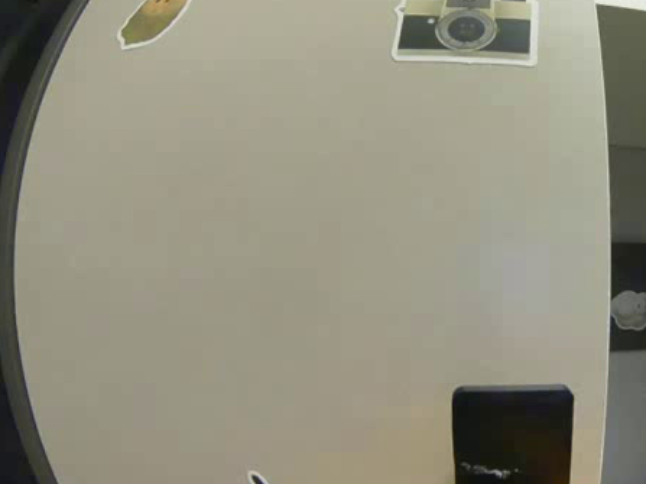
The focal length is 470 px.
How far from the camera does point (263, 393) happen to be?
15.3 centimetres

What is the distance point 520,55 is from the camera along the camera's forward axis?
13.7 cm

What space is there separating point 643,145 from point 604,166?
1.054 ft

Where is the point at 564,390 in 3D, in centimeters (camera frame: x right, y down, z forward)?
(5.5, 4.0, 9.2)

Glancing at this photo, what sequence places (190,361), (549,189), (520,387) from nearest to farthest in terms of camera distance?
(520,387) → (549,189) → (190,361)

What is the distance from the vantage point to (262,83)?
16.3cm

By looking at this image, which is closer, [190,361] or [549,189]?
[549,189]

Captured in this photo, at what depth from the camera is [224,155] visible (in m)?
0.16

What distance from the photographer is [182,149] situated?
0.17m

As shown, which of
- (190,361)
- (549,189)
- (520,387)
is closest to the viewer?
(520,387)

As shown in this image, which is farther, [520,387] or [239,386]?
[239,386]

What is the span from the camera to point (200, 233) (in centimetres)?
16.4

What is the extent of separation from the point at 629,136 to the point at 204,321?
38.7 centimetres

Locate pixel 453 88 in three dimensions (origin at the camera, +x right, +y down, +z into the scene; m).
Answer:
(0.039, -0.059, 0.143)

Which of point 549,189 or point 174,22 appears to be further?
point 174,22

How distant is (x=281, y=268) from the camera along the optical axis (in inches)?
6.05

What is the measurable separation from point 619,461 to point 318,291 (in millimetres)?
440

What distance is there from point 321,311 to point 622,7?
0.20 m

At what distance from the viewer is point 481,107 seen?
0.14 m

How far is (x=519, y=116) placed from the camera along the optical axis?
13.5 cm

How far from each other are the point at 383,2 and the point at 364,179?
8.0 centimetres

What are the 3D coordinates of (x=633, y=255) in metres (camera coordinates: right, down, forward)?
(0.294, 0.009, 0.369)
